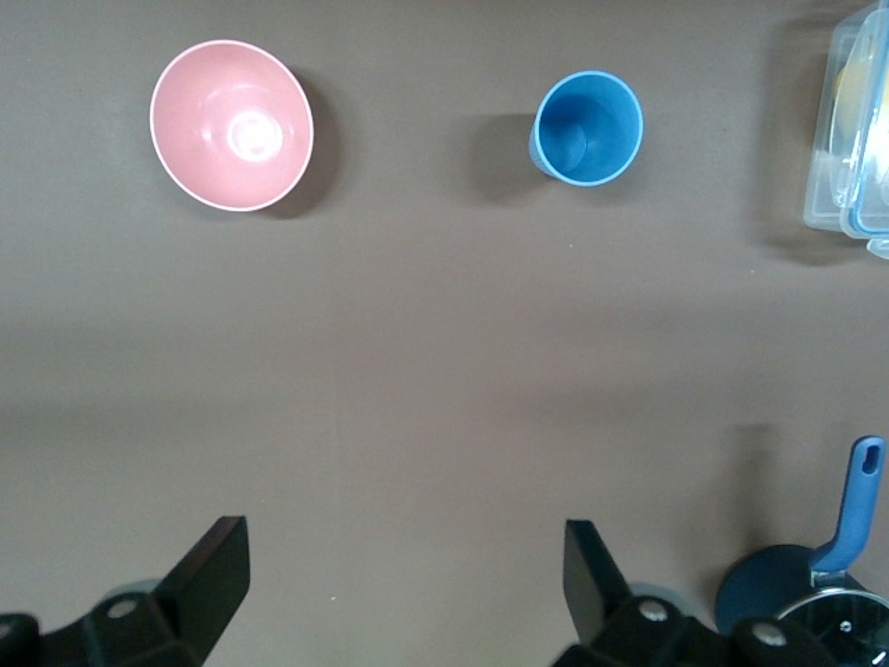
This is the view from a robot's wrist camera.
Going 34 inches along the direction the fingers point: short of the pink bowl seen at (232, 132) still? nope
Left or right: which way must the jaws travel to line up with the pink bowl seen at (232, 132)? left
